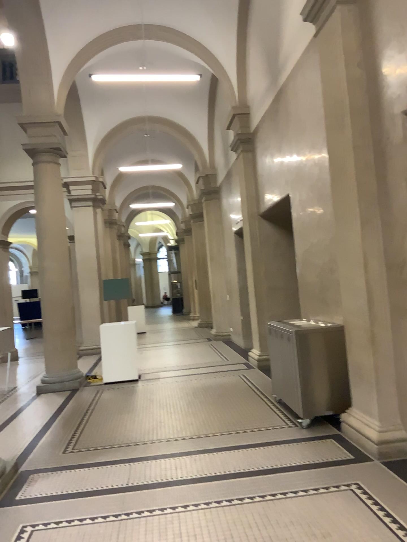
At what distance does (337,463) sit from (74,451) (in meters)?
2.45

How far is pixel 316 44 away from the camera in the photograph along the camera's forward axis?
4504mm

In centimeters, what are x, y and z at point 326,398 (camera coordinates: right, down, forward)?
(123, 133, 451)

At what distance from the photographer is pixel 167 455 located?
4168mm

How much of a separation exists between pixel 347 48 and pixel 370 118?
0.70 m

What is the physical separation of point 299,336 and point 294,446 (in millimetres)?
1115

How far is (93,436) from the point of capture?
15.5 ft

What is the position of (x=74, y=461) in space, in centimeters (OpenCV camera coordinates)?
(-118, 181, 415)

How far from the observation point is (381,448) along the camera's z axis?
12.3ft

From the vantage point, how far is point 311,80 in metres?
4.95

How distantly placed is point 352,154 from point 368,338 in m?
1.62

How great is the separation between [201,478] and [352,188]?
2.78 meters

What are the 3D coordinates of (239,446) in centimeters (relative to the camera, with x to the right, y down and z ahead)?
(35, 171, 425)

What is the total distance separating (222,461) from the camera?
3.95 metres

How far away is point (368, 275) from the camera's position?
154 inches

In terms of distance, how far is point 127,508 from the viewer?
3.24m

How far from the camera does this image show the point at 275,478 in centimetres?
353
